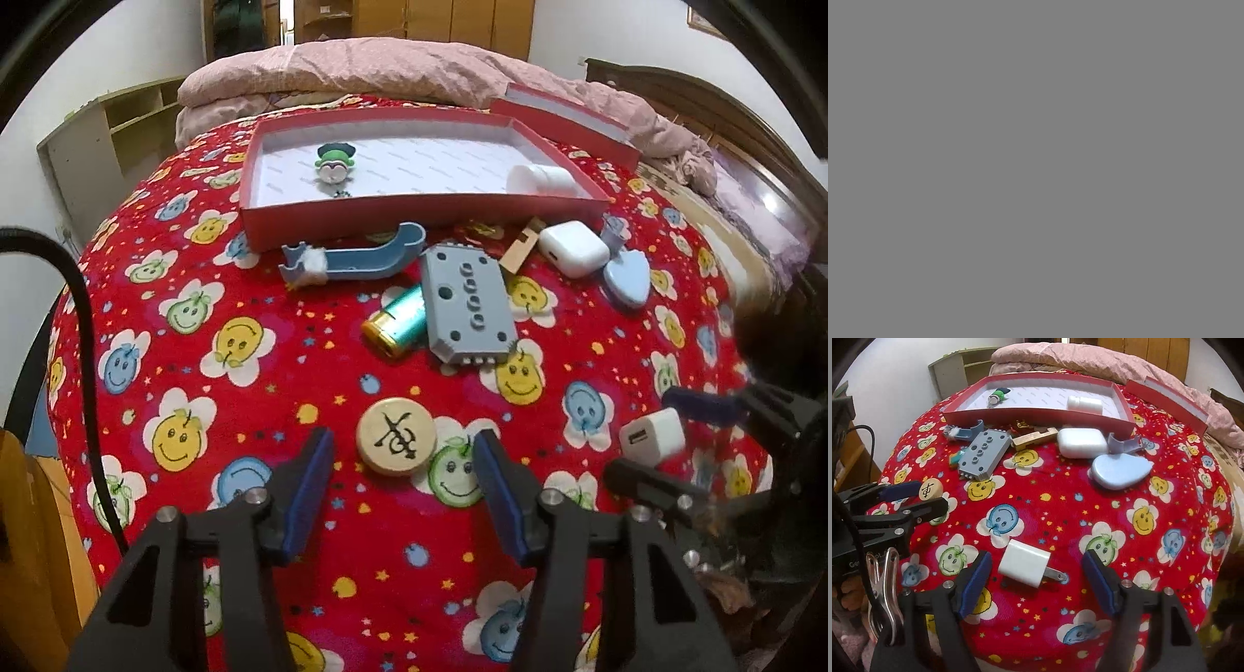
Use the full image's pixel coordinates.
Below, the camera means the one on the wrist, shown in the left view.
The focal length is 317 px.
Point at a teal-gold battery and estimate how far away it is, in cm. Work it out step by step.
Location: (399, 326)
Endpoints: (374, 344), (424, 306)
Size in pixels = √((424 - 374)² + (344 - 306)²) = 63 px
True size ≈ 3.0 cm
Depth = focal length × true size / size in pixels = 317 × 3.0 / 63 = 15.1 cm
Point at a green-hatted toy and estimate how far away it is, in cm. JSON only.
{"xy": [335, 164], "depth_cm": 19.3}
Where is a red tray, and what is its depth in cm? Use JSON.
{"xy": [414, 207], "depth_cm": 16.8}
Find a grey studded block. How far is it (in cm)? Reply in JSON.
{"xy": [468, 305], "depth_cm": 14.5}
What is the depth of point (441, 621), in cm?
8.5
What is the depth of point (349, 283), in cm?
16.5
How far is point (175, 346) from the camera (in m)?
0.134
